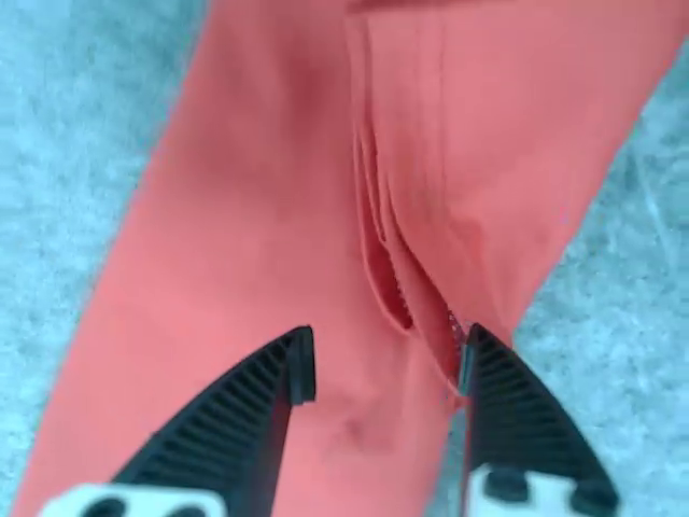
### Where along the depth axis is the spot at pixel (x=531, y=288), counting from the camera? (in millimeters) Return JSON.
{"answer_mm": 148}

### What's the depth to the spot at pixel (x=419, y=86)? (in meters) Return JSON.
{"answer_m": 0.136}

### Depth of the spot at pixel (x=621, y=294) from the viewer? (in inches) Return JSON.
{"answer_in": 6.7}

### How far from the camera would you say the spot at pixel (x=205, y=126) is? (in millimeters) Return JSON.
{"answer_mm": 166}

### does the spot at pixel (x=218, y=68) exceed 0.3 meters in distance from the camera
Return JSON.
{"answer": false}

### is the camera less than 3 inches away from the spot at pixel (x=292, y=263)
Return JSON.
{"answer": false}

